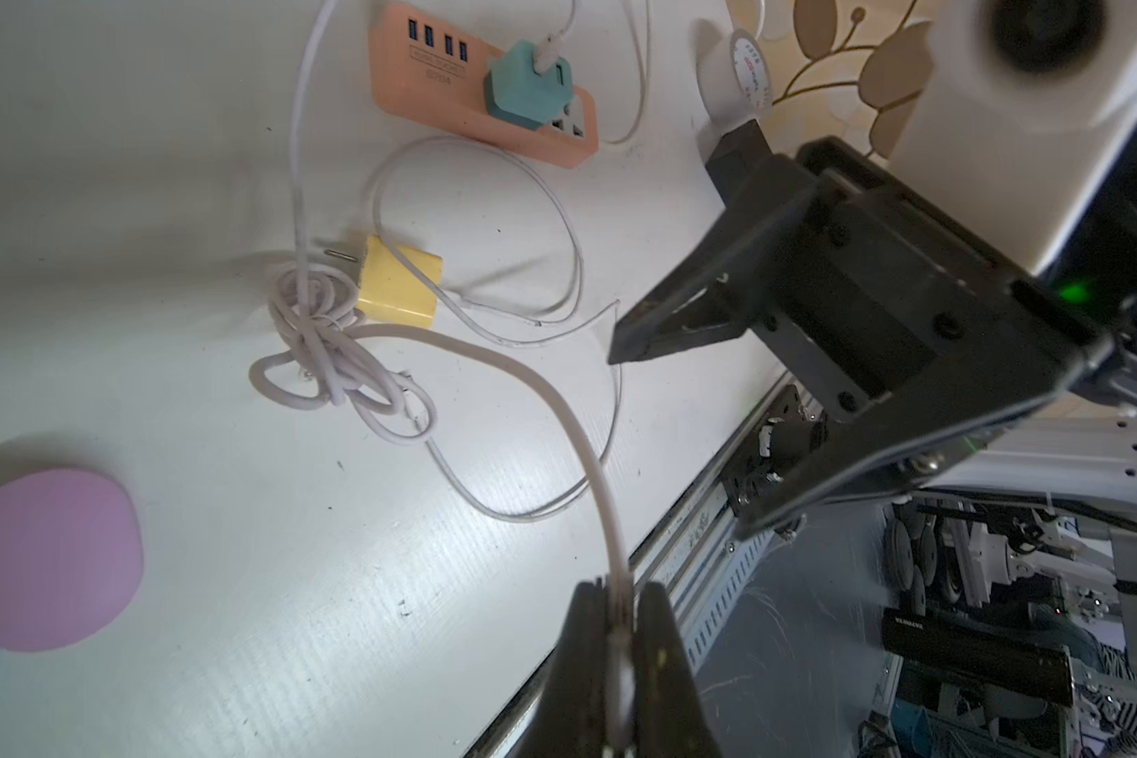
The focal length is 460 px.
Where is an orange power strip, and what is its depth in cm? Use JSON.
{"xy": [429, 61], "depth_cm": 27.2}
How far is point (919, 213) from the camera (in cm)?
14.6
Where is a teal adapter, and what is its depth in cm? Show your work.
Location: (529, 97)
Opposite edges: (490, 69), (567, 105)
Span in the image = sqrt((567 - 490)^2 + (105 - 69)^2) = 85 px
True span ≈ 5.1 cm
Depth = focal length * true span / span in the image = 460 * 5.1 / 85 = 27.6 cm
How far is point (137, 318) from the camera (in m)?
0.199
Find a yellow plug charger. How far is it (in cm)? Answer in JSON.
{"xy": [397, 299], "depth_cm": 25.1}
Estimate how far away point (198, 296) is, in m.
0.213
